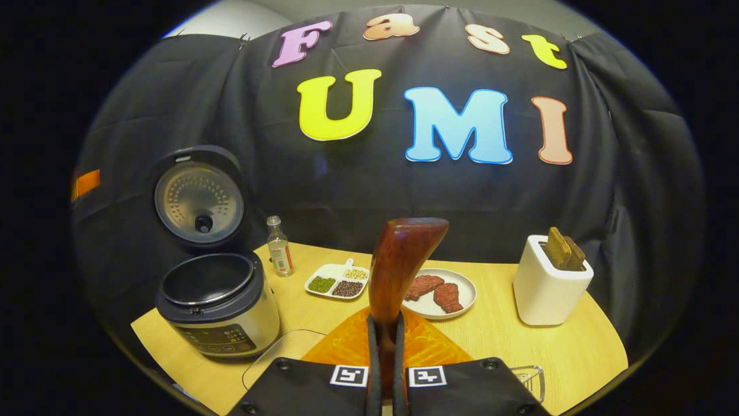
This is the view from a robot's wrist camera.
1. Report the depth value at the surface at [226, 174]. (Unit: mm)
321 millimetres
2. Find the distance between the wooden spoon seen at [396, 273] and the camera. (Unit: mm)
93 millimetres
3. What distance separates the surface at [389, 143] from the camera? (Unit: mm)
694 millimetres
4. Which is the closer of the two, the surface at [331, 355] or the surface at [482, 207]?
The surface at [331, 355]
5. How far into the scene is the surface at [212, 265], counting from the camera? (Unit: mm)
340 millimetres
